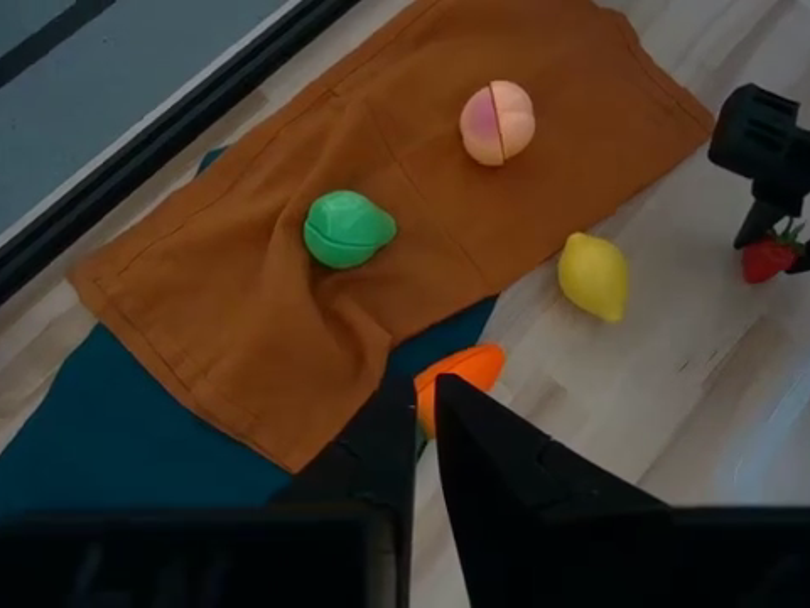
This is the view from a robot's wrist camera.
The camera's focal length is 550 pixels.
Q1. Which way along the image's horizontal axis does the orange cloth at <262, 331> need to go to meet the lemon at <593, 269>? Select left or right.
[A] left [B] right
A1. [B] right

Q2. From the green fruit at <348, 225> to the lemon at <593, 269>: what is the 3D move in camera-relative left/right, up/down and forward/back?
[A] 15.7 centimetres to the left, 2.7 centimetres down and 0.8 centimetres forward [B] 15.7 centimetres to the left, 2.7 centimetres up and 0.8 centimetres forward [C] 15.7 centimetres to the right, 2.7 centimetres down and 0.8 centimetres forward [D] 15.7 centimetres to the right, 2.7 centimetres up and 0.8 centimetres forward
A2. [C] 15.7 centimetres to the right, 2.7 centimetres down and 0.8 centimetres forward

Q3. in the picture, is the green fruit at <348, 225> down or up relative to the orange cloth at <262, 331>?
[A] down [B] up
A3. [B] up

